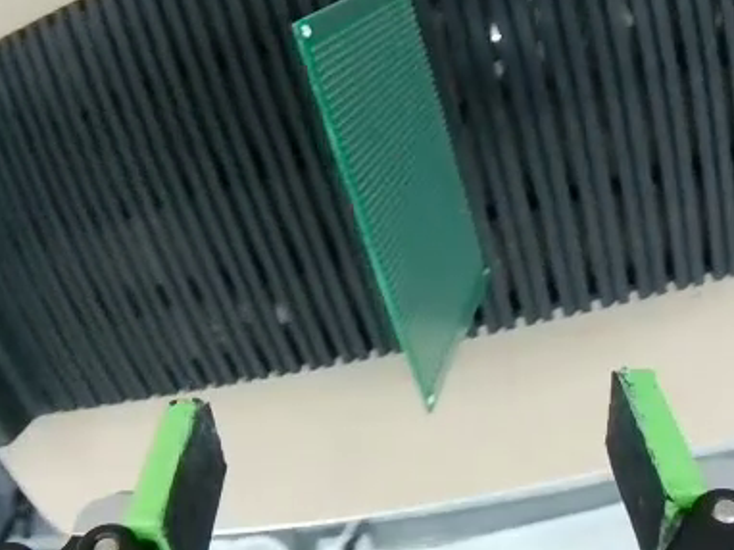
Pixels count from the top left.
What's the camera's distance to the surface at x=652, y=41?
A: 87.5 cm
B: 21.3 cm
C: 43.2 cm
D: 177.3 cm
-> B
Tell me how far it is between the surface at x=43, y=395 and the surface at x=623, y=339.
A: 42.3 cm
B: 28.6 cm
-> B
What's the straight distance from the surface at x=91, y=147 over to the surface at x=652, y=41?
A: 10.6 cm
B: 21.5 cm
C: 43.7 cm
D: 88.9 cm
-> B
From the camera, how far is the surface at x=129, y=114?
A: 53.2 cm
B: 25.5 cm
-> B
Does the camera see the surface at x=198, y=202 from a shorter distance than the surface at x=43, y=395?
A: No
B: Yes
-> B
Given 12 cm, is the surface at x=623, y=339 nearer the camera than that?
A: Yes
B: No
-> B
